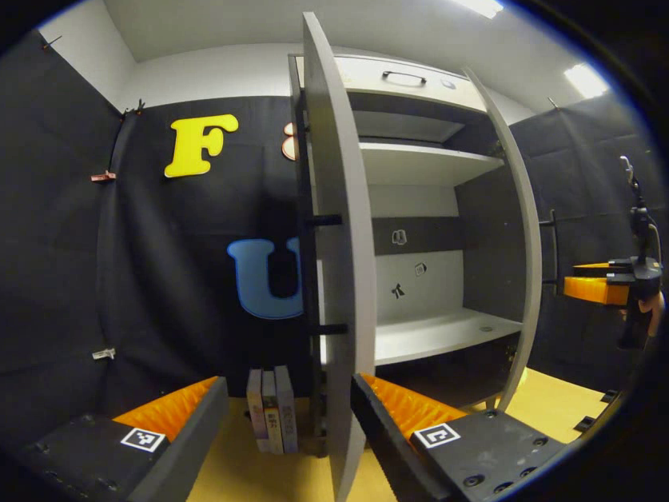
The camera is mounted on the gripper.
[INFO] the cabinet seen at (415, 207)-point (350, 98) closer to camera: Point (350, 98)
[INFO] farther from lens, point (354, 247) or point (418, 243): Point (418, 243)
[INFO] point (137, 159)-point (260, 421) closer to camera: Point (260, 421)
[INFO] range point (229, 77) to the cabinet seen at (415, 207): 103.2 centimetres
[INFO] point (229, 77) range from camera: 85.1 centimetres
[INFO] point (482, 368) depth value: 59.6 centimetres
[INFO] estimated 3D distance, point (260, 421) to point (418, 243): 69.8 centimetres
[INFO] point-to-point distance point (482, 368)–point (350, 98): 88.1 centimetres
